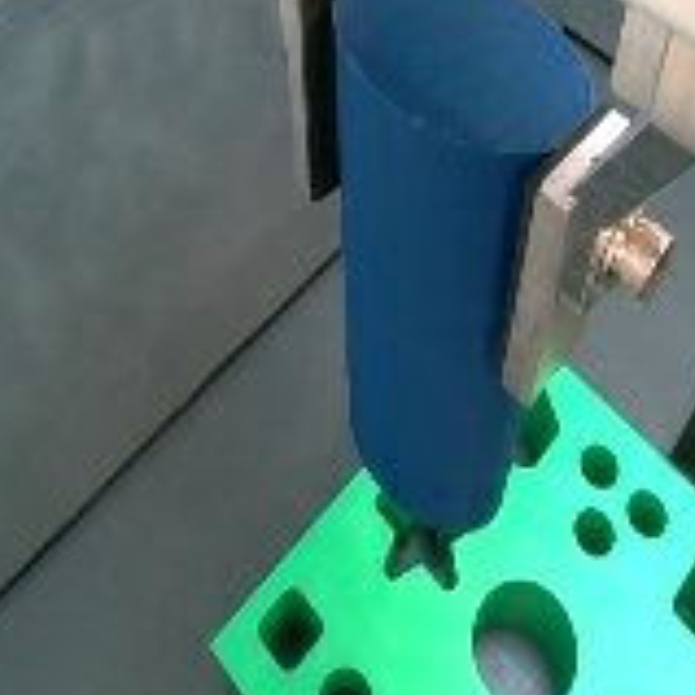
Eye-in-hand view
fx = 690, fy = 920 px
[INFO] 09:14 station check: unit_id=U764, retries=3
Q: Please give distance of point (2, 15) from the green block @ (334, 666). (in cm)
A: 30.4
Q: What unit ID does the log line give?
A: U764.
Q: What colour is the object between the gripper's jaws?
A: Blue.
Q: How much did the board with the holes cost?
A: The photo can't show what the board cost, so I can't tell.
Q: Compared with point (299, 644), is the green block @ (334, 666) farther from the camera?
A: nope
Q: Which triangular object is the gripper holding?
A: It's a cylinder, not triangular.
